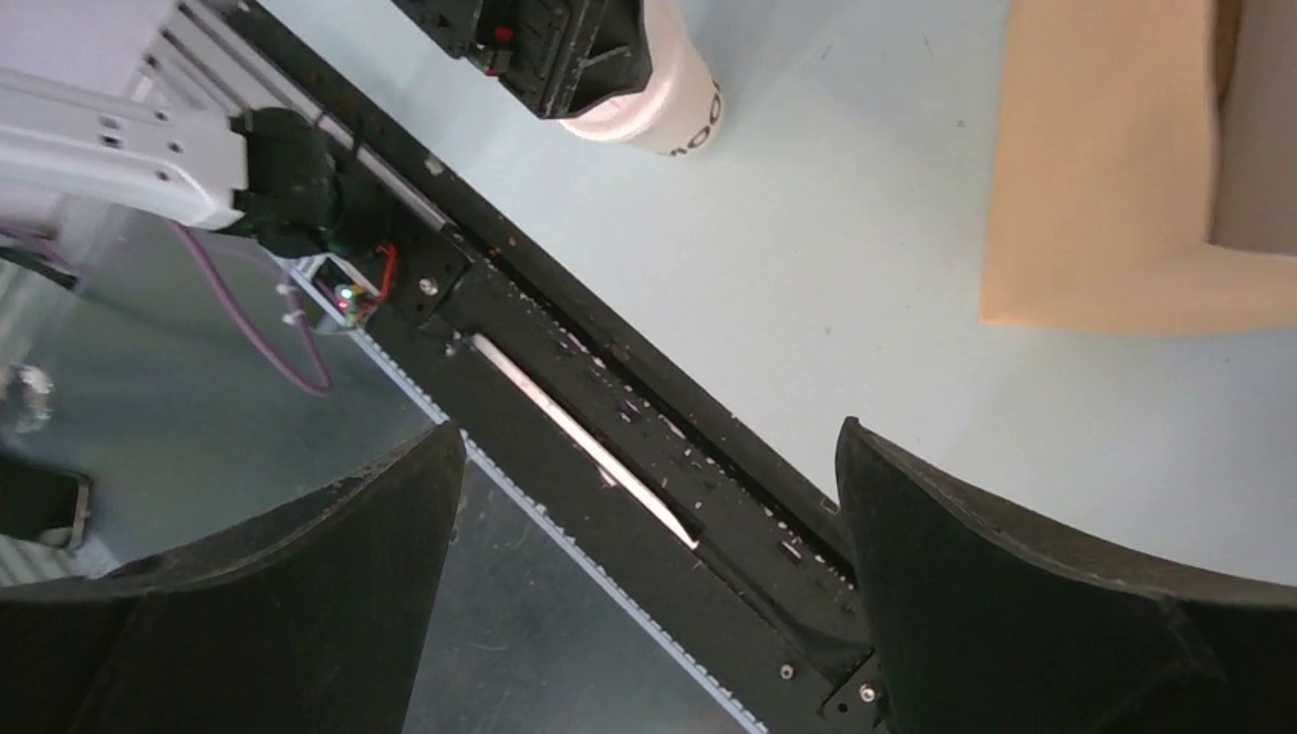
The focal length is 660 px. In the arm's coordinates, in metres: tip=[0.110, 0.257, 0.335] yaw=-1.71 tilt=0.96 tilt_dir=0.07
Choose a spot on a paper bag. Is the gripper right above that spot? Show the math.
Paper bag: at (1141, 237)
Spot straight below the gripper: (780, 409)
Error right in the picture ≈ 0.136 m
Error up in the picture ≈ 0.061 m
Picture right, in the arm's axes = (cos(yaw), sin(yaw)) = (cos(-1.71), sin(-1.71)) = (-0.139, -0.990)
Picture up, in the arm's axes = (-sin(yaw), cos(yaw)) = (0.990, -0.139)
Move = error right * picture right + error up * picture up = 0.136 * (-0.139, -0.990) + 0.061 * (0.990, -0.139) = (0.041, -0.143) m
New position = tip + move = (0.110, 0.257) + (0.041, -0.143) = (0.151, 0.114) m
Distance to move = sqrt(0.041^2 + (-0.143)^2) = 0.149 m
Lined up (within 0.02 m)? 0.149 >= 0.02, so no
